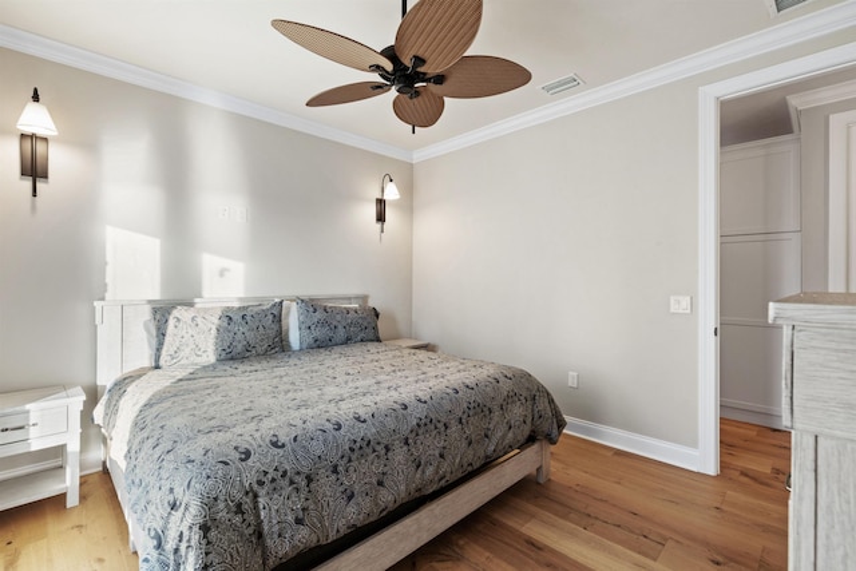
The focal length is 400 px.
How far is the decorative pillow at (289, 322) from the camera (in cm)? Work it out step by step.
Edges: (287, 300), (291, 350)
True size ≈ 39.2 cm
Apparent size = √((291 − 287)² + (350 − 300)²) = 50 px
Depth = focal length × true size / apparent size = 400 × 39.2 / 50 = 313.6 cm
